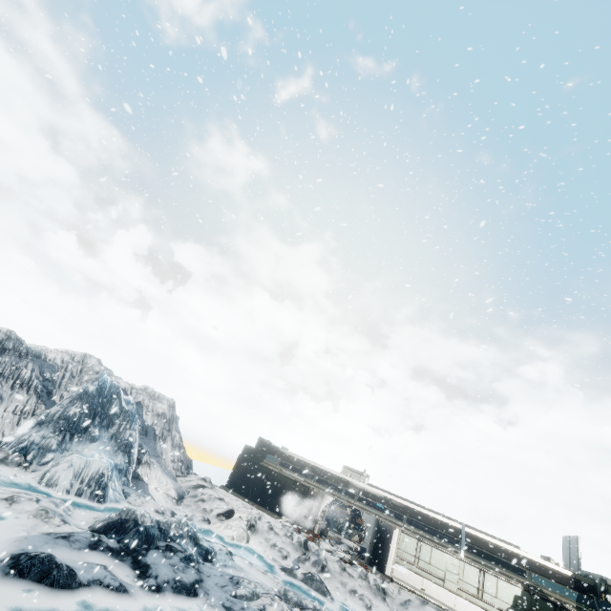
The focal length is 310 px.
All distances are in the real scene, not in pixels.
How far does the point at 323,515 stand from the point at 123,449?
1487cm

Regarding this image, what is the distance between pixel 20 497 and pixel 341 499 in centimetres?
1951

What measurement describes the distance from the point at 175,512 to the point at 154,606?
9958 mm

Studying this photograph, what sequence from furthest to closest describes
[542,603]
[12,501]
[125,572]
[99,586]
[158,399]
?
[158,399] → [542,603] → [12,501] → [125,572] → [99,586]

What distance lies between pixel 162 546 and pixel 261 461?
643 inches

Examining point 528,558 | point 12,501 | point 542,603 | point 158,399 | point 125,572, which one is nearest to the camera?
point 125,572

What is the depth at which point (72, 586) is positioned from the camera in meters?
7.93

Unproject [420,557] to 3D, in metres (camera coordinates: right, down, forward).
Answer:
(7.41, 16.20, 19.67)

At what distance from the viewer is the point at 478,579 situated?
18.2 m

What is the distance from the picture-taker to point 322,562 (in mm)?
17344

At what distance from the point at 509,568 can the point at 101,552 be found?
27.9 meters

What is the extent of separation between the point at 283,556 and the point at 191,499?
23.2 feet

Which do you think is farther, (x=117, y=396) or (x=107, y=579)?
(x=117, y=396)

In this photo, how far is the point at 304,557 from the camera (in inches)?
707

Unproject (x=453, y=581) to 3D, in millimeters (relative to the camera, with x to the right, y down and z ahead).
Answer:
(9005, 16765, 18531)

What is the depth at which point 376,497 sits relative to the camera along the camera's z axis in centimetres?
2430

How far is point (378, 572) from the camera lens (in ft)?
64.1

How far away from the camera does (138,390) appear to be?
25938mm

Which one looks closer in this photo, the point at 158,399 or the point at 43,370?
the point at 43,370

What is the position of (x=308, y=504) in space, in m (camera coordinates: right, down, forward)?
(0.26, 15.44, 23.70)

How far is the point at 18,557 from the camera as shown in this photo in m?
7.91

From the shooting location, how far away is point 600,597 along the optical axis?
57.7 ft

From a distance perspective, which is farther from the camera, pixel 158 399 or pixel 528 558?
pixel 158 399
